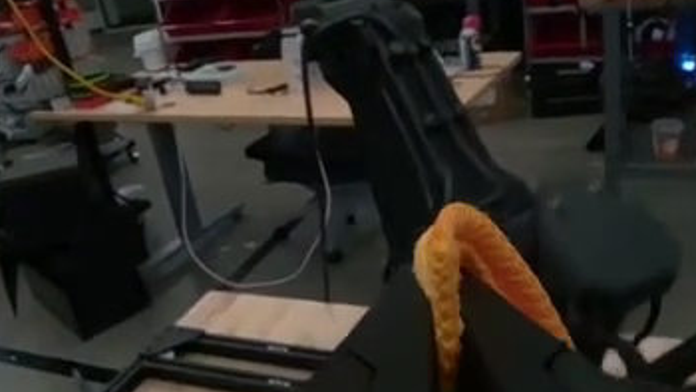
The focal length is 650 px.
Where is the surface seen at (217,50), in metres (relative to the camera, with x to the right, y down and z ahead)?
(-0.992, -1.116, 5.004)

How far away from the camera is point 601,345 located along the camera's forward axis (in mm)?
331

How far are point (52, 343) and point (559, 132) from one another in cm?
284.2

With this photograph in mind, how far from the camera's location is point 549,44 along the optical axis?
3935 mm

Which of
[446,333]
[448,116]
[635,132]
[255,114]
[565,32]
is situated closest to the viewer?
[446,333]

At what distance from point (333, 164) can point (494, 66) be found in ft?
2.238

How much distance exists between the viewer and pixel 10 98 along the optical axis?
2689mm

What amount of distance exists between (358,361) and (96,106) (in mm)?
2683

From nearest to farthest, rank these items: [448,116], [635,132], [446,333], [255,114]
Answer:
[446,333] → [448,116] → [255,114] → [635,132]

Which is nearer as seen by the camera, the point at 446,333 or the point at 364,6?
the point at 446,333

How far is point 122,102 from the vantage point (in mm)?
2528

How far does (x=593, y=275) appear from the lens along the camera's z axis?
299 millimetres

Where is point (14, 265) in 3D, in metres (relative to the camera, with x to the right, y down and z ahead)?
(-1.330, 0.279, 2.650)

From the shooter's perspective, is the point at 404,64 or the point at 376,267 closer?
the point at 404,64

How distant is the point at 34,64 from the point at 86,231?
30.41 inches

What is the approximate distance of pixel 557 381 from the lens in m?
0.066

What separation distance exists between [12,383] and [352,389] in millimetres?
2593

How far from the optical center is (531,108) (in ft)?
13.386

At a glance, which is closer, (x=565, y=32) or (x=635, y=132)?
(x=635, y=132)

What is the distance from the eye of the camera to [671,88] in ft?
8.404

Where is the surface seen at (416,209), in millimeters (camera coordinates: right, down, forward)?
(59, 12, 549)

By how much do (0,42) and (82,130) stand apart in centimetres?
51.4

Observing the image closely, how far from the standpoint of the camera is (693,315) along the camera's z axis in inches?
76.87
